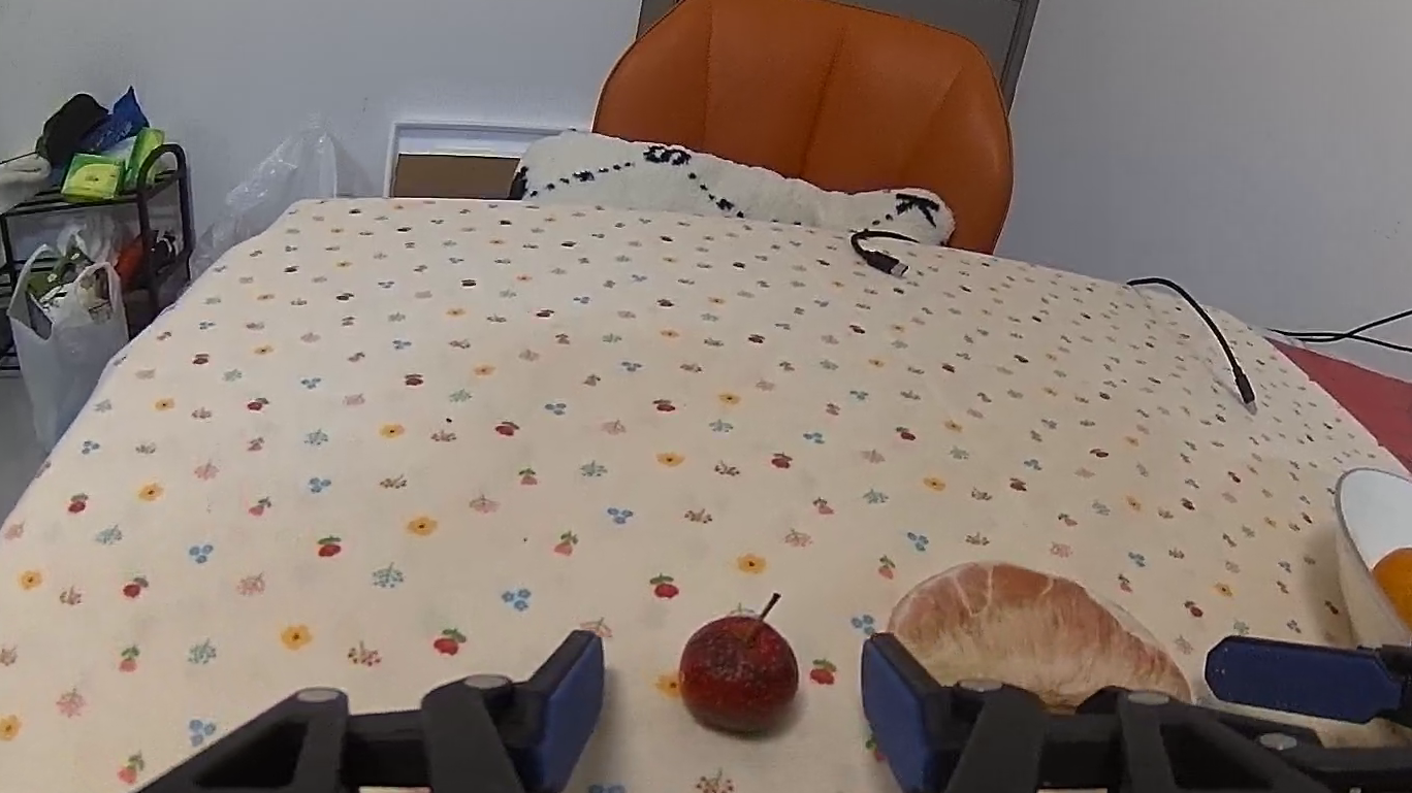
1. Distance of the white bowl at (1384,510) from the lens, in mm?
260 mm.
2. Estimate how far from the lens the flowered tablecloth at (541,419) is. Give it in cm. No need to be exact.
24 cm.
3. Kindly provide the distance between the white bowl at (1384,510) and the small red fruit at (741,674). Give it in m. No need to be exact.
0.32 m.
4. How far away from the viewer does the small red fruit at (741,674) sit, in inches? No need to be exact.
6 in.
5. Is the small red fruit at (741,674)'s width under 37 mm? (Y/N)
Y.
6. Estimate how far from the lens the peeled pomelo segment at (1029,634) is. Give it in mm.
180 mm.
